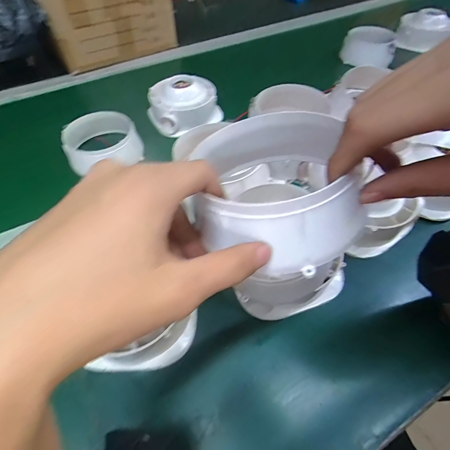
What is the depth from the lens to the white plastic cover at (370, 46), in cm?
70.0
